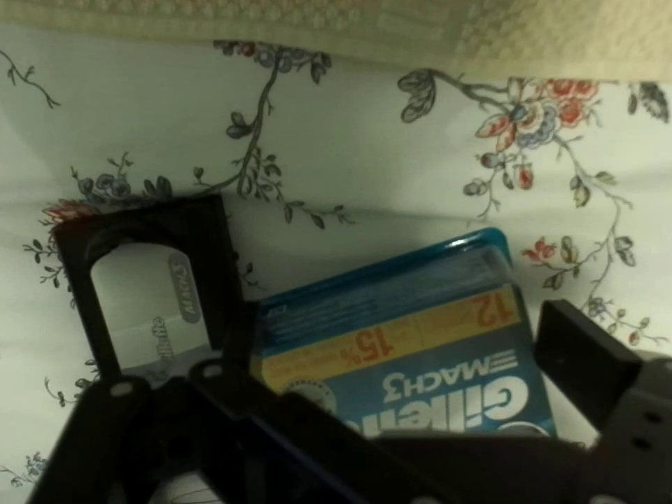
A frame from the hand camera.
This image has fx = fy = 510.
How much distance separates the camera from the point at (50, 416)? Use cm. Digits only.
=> 21.3
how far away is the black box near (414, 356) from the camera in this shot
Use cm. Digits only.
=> 16.5
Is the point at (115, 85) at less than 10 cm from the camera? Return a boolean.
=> False
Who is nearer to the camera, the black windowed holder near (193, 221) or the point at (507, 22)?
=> point at (507, 22)
